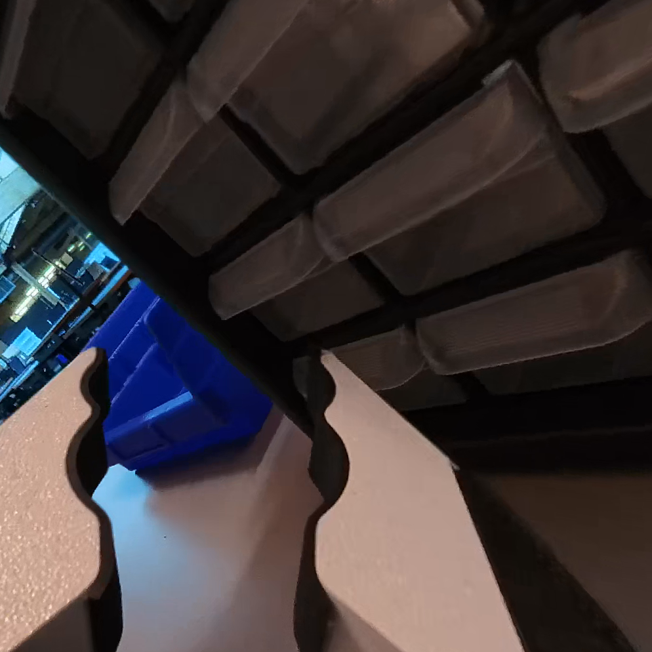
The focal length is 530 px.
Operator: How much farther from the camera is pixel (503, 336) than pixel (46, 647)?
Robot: 93 mm.
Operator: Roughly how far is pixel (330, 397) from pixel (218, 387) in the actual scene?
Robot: 209 mm.
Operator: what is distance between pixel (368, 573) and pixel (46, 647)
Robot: 43 mm.
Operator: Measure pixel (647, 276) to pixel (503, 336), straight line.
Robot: 31 mm.
